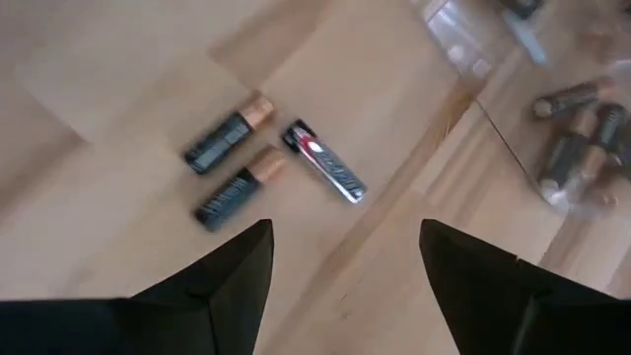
(1) Do you think point <549, 285> or point <327, 244> is closer to the camera? Use a full sentence.
Solution: Depth-wise, of point <549, 285> and point <327, 244>, the nearer is point <549, 285>.
(2) From the camera, how far is point <61, 207>? A rough figure will do. Use a full sentence.
Solution: The distance from the camera to point <61, 207> is 143 mm.
(3) Give me the range from the camera to point <33, 270>. A rough figure will do. Use a full sentence.
Solution: In camera coordinates, point <33, 270> has a depth of 138 mm.
(4) In this photo, does point <456, 247> lie less than 50 mm from the point the shot was taken from?
Solution: No.
(5) How far away from the viewer does point <314, 141> sit? A rough figure will do. Use a full sentence.
Solution: The depth of point <314, 141> is 160 mm.
(6) Find the distance between point <96, 32> and the camera. A rough figure will do. Use a full sentence.
Solution: Point <96, 32> has a depth from the camera of 155 mm.
(7) How far is point <327, 244> away from point <96, 32>? A rough figure will do. Use a full sentence.
Solution: The vector from point <327, 244> to point <96, 32> has a length of 155 mm.
